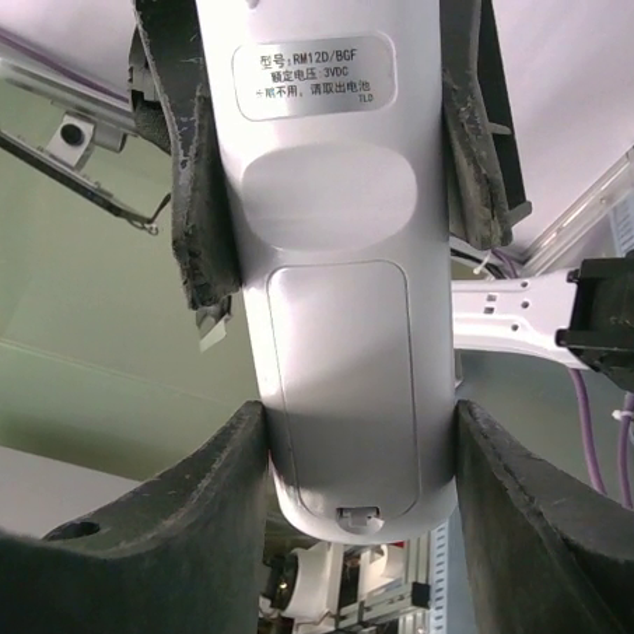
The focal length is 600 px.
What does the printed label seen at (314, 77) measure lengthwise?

2.9 centimeters

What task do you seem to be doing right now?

Holding or handing over a remote control

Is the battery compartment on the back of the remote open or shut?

Shut

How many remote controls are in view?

One

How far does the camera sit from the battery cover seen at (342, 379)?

12.6 centimeters

